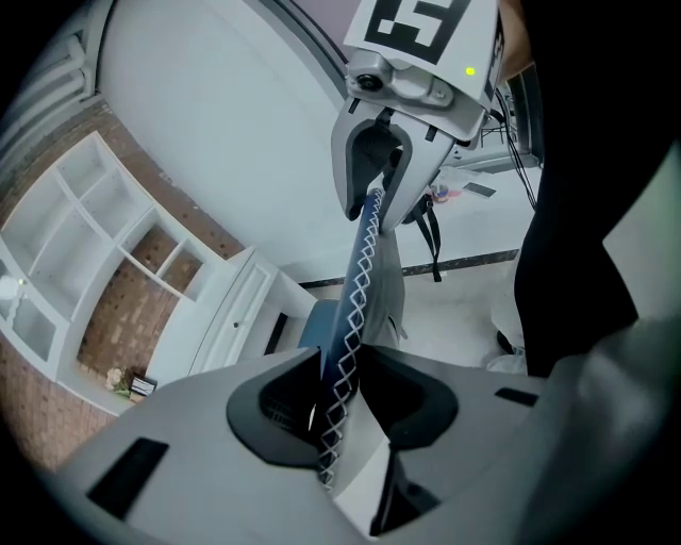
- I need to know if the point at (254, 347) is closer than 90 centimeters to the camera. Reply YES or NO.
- NO
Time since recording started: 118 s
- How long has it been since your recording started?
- It has been 118 seconds since the recording started.
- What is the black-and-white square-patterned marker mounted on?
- The gripper at the top
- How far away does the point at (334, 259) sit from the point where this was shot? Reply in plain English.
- The range from the camera to the point at (334, 259) is 109.0 centimeters.
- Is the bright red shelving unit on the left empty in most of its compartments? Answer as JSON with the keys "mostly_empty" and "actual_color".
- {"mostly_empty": true, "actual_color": "white"}
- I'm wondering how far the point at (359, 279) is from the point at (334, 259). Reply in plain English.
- A string stretched from the point at (334, 259) to the point at (359, 279) would measure 99.1 centimeters.
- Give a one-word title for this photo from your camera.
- Stitching
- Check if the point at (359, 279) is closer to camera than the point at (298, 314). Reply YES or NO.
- YES
